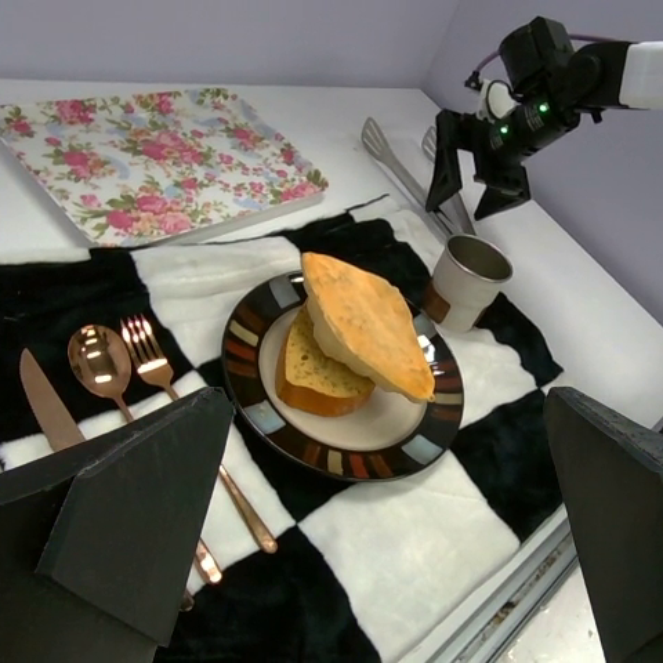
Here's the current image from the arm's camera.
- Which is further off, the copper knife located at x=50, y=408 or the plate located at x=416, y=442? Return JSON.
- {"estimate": "plate"}
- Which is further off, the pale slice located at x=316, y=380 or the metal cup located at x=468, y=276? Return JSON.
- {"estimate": "metal cup"}
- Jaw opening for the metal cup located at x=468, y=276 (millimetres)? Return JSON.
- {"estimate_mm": 70}
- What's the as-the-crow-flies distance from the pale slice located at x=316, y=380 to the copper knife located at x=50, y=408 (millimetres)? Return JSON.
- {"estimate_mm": 186}
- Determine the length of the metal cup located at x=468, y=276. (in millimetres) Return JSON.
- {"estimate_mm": 104}
